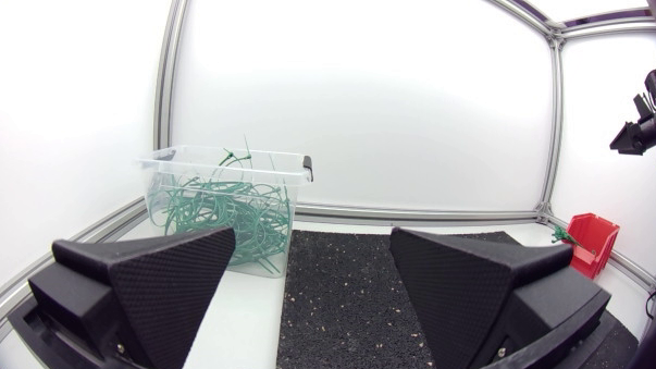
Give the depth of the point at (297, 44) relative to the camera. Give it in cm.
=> 54.2 cm.
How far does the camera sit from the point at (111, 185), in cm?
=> 36.9 cm.
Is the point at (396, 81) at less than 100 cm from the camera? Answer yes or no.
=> Yes.
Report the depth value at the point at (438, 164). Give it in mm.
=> 657 mm.
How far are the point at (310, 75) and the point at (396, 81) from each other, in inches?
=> 8.8 in.
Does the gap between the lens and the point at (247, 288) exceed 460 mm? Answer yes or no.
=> No.
